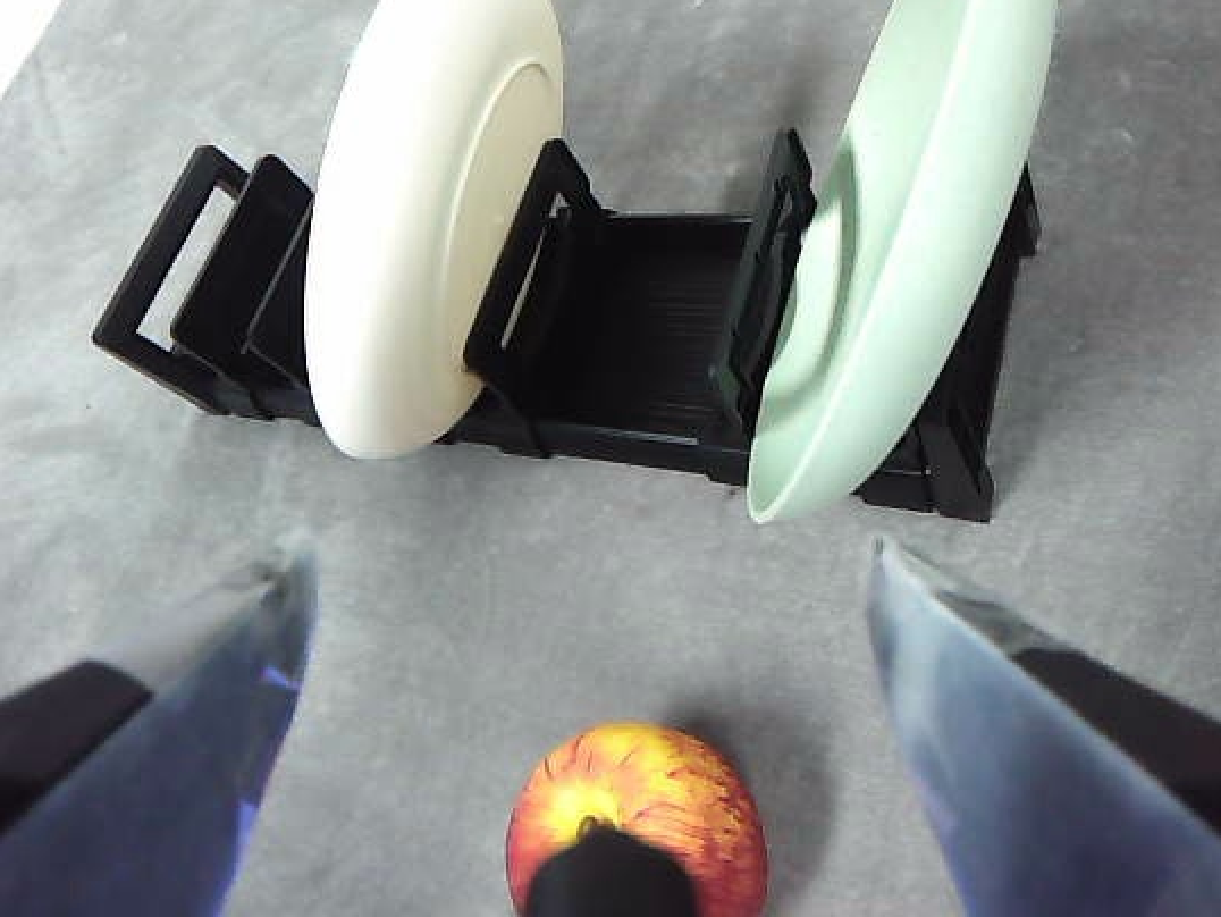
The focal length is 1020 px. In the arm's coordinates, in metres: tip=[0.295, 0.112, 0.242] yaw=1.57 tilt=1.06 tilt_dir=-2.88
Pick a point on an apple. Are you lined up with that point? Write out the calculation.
Apple: pixel (638, 806)
Where the gripper would land, going straight down: (899, 877)
Gap right in the picture ≈ -0.058 m
Gap up in the picture ≈ 0.011 m
Picture right, in the arm's axes = (cos(yaw), sin(yaw)) = (cos(1.57), sin(1.57)) = (0.001, 1.000)
Picture up, in the arm's axes = (-sin(yaw), cos(yaw)) = (-1.000, 0.001)
Move = gap right * picture right + gap up * picture up = -0.058 * (0.001, 1.000) + 0.011 * (-1.000, 0.001) = (-0.011, -0.058) m
Goal = tip + move = (0.295, 0.112) + (-0.011, -0.058) = (0.284, 0.054) m
Distance to move = sqrt((-0.011)^2 + (-0.058)^2) = 0.059 m
Lined up (within 0.02 m)? 0.059 >= 0.02, so no
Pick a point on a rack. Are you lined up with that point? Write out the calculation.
Rack: pixel (622, 314)
Where the gripper would land, going straight down: (899, 877)
Gap right in the picture ≈ -0.079 m
Gap up in the picture ≈ 0.225 m
Picture right, in the arm's axes = (cos(yaw), sin(yaw)) = (cos(1.57), sin(1.57)) = (0.001, 1.000)
Picture up, in the arm's axes = (-sin(yaw), cos(yaw)) = (-1.000, 0.001)
Move = gap right * picture right + gap up * picture up = -0.079 * (0.001, 1.000) + 0.225 * (-1.000, 0.001) = (-0.225, -0.079) m
Goal = tip + move = (0.295, 0.112) + (-0.225, -0.079) = (0.070, 0.033) m
Distance to move = sqrt((-0.225)^2 + (-0.079)^2) = 0.238 m
Lined up (within 0.02 m)? 0.238 >= 0.02, so no
